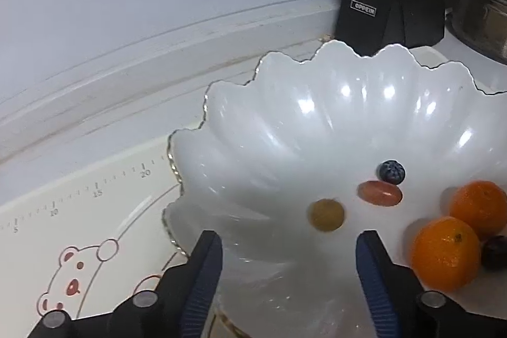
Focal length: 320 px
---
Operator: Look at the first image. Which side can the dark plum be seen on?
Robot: right
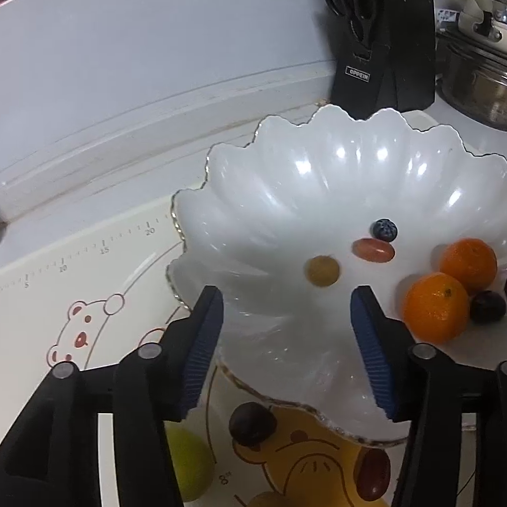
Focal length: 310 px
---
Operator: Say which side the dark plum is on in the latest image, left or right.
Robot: right
